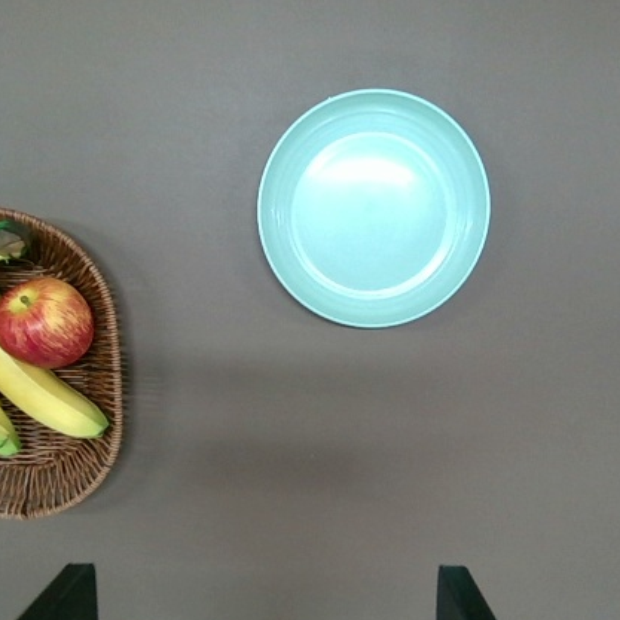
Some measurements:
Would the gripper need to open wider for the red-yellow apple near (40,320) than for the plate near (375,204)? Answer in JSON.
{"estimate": "no"}
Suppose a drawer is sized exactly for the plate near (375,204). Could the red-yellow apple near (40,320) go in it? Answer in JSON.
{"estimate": "yes"}
